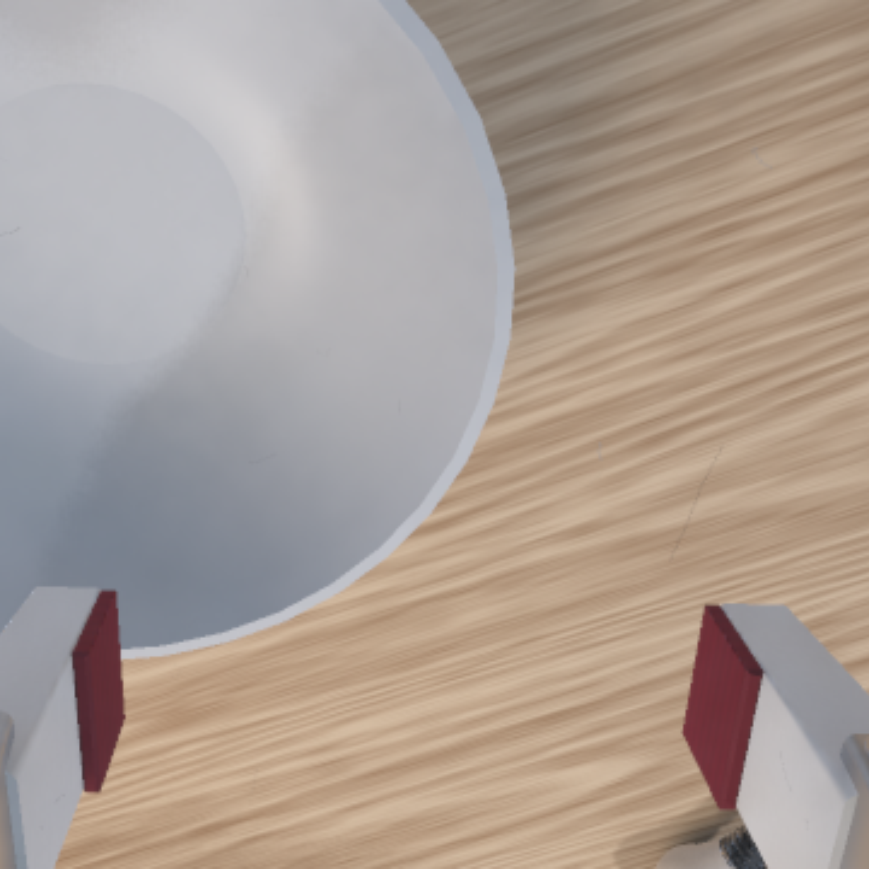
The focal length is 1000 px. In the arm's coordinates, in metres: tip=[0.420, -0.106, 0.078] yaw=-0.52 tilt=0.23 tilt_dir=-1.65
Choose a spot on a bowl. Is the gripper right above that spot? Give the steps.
Bowl: pixel (42, 293)
Spot straight below the gripper: (345, 351)
Offset right in the picture ≈ -0.066 m
Offset up in the picture ≈ 0.009 m
Picture right, in the arm's axes = (cos(yaw), sin(yaw)) = (cos(-0.52), sin(-0.52)) = (0.868, -0.497)
Picture up, in the arm's axes = (-sin(yaw), cos(yaw)) = (0.497, 0.868)
Move = offset right × picture right + offset up × picture up = -0.066 × (0.868, -0.497) + 0.009 × (0.497, 0.868) = (-0.053, 0.041) m
New position = tip + move = (0.420, -0.106) + (-0.053, 0.041) = (0.367, -0.065) m
Length of the move = √((-0.053)² + 0.041²) = 0.067 m
Lined up (within 0.02 m)? 0.067 ≥ 0.02, so no
